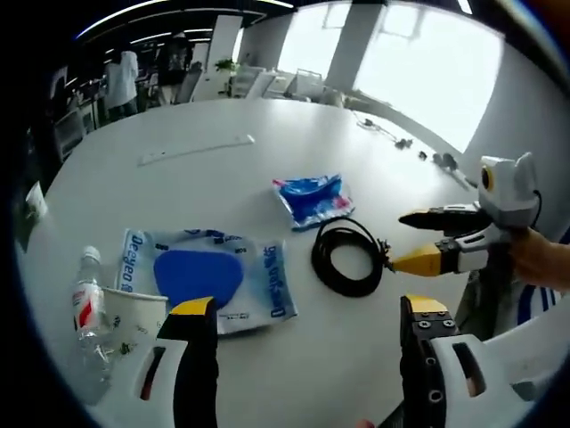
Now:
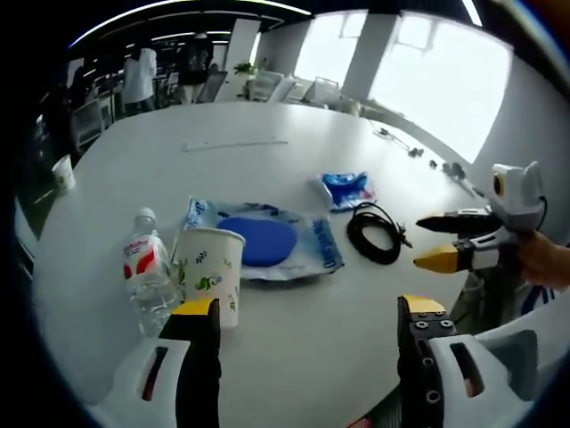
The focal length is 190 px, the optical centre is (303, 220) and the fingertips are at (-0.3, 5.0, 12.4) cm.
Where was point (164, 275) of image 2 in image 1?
[103, 327]
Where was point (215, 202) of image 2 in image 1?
[152, 233]
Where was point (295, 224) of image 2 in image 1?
[242, 254]
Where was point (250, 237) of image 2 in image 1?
[189, 276]
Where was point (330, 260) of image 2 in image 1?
[279, 308]
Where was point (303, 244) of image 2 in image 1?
[249, 283]
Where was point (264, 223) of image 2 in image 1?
[207, 255]
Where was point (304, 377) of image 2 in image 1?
out of view
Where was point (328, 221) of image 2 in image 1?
[282, 249]
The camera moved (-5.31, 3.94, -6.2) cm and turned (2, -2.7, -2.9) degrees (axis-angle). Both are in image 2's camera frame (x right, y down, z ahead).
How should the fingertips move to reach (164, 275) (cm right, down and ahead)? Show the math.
In image 1: (103, 327)
Lens distortion: too large to triangulate
Estimated depth ≈ 14.0 cm
Right of the camera ≈ -13.4 cm
Down from the camera ≈ 5.3 cm
Offset = (right, down, depth) - fingertips = (-13.4, 5.3, 14.0) - (-0.3, 5.0, 12.4) = (-13.1, 0.3, 1.6) cm
Would the fingertips close on that exact spot? no
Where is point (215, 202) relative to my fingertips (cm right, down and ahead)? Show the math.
In image 1: (152, 233)
Lens distortion: too large to triangulate
Estimated depth ≈ 25.4 cm
Right of the camera ≈ -12.8 cm
Down from the camera ≈ -2.5 cm
Offset = (right, down, depth) - fingertips = (-12.8, -2.5, 25.4) - (-0.3, 5.0, 12.4) = (-12.5, -7.5, 13.0) cm
Would the fingertips close on that exact spot? no
